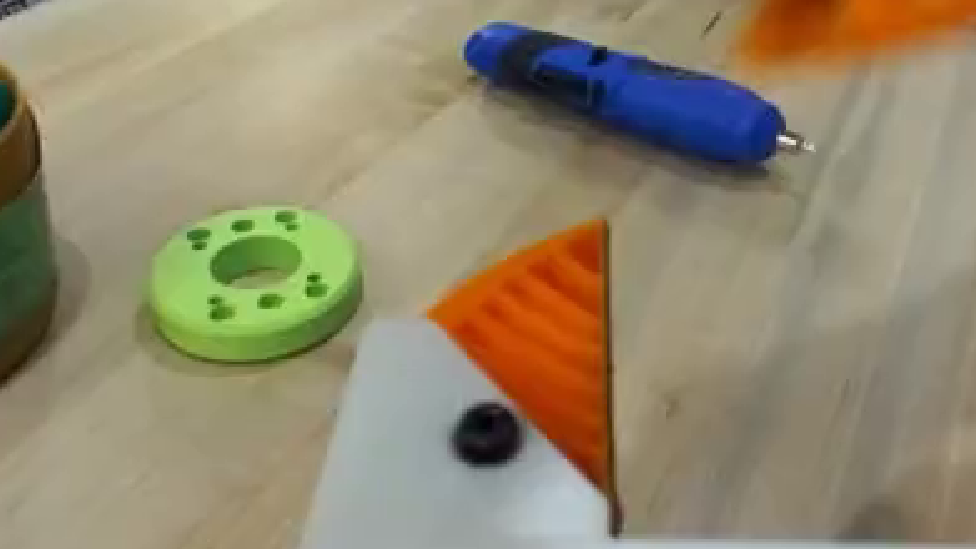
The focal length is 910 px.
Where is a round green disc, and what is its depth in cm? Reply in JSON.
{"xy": [253, 293], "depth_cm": 38.3}
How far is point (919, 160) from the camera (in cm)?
55.0
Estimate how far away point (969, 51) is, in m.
0.682
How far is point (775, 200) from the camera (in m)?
0.504
